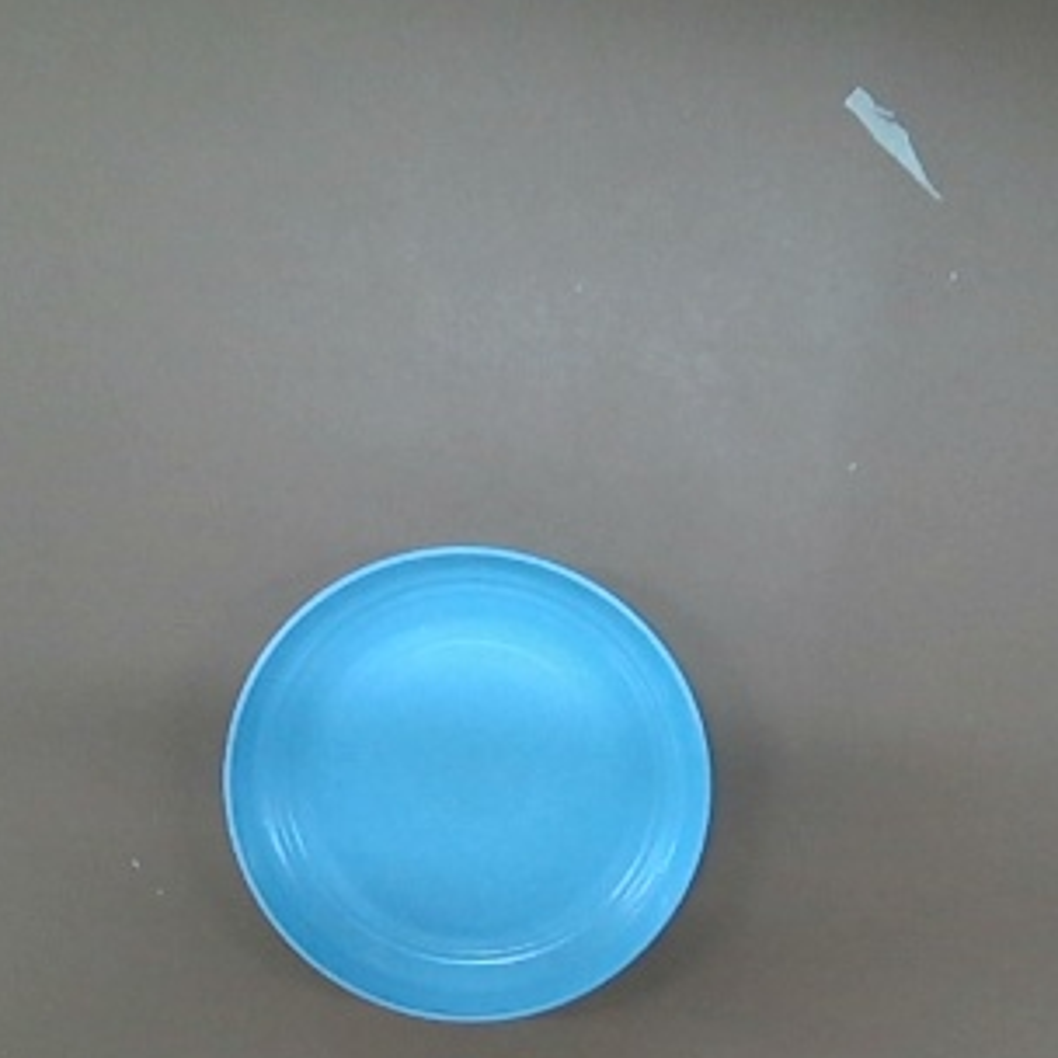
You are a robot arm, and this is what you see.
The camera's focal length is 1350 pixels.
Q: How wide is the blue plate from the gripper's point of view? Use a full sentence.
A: Edge to edge, the blue plate spans 196 millimeters.
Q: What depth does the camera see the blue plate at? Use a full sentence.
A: The picture puts the blue plate at a depth of 567 millimeters.
